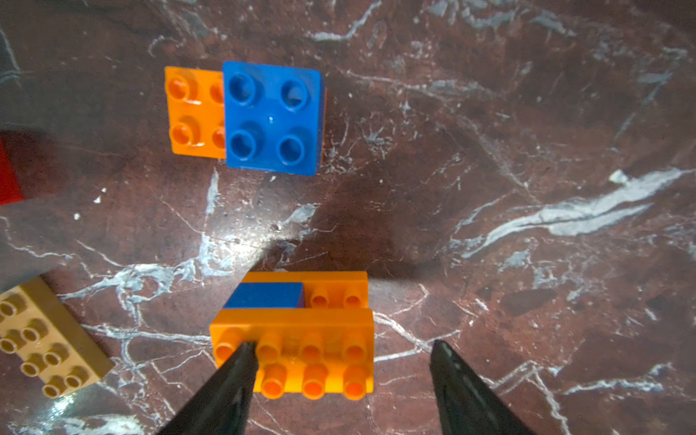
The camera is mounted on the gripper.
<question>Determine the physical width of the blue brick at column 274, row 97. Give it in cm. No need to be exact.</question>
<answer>around 3 centimetres</answer>
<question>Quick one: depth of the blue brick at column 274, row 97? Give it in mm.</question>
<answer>around 80 millimetres</answer>
